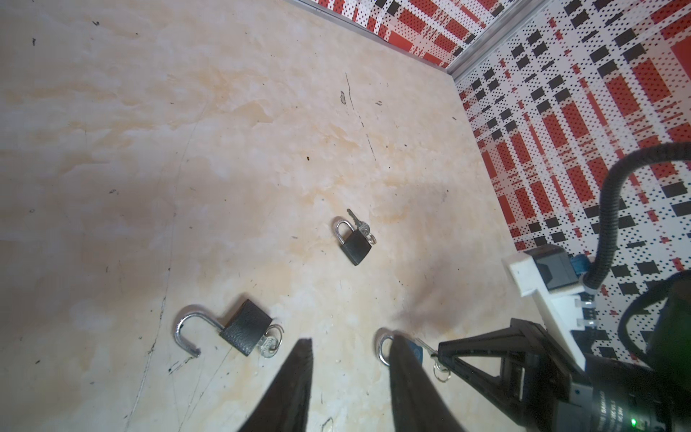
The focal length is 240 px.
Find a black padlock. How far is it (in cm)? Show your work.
Position in the image: (356, 246)
Endpoints: (336, 221), (364, 256)
Size in pixels = √((364 - 336)² + (256 - 221)²) = 45 px
True size ≈ 5.2 cm
Depth = focal length · true size / size in pixels = 240 · 5.2 / 45 = 27.7 cm
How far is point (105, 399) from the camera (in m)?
0.157
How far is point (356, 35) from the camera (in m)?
0.440
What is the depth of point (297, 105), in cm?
31.7
